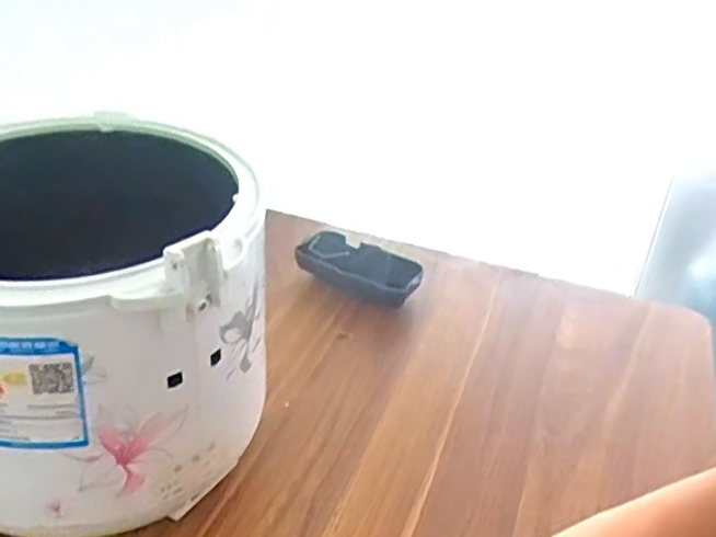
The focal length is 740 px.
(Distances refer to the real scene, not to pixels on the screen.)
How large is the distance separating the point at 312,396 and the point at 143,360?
0.205 meters

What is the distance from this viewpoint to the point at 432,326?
60.2 centimetres

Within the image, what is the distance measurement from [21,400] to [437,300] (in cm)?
38.0

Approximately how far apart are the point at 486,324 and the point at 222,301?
0.310 metres

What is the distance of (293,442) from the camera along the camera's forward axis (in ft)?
1.597

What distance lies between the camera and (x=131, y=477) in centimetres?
37.2

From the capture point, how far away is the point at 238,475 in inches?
17.83

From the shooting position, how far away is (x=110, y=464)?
1.191 feet

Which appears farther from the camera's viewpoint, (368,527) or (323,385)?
(323,385)

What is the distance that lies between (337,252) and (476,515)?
0.928 ft

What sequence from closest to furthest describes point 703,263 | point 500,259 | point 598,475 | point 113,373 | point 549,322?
1. point 113,373
2. point 598,475
3. point 549,322
4. point 703,263
5. point 500,259

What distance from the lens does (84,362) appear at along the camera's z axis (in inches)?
12.85

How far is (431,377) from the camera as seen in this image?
1.789 feet

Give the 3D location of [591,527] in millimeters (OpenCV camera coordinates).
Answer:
(114, 126, 358)

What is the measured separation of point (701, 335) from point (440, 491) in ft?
0.905

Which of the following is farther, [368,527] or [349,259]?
[349,259]

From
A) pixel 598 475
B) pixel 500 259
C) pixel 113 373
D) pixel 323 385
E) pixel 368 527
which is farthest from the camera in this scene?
pixel 500 259

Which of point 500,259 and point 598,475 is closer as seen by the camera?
point 598,475

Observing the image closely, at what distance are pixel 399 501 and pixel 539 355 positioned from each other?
7.70 inches

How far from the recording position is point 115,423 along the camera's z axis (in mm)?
352

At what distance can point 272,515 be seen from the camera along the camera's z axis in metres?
0.432

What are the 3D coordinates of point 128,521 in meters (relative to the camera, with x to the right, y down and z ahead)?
(-0.120, 0.133, 0.387)

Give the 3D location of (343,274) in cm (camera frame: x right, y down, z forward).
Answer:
(-1.3, 0.5, 63.9)
